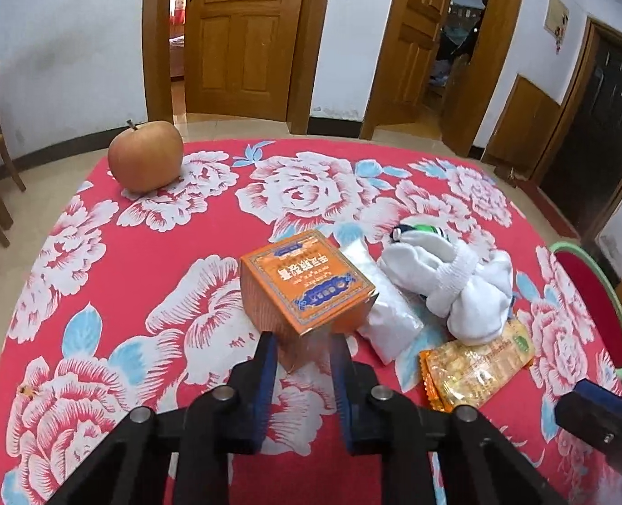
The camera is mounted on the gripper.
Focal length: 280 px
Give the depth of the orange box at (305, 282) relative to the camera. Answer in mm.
About 118 mm
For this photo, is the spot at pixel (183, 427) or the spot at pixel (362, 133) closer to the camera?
The spot at pixel (183, 427)
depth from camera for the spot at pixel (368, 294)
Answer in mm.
About 119 mm
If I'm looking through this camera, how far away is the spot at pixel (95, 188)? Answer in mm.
About 222 mm
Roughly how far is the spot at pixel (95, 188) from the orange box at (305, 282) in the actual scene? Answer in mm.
About 258 mm
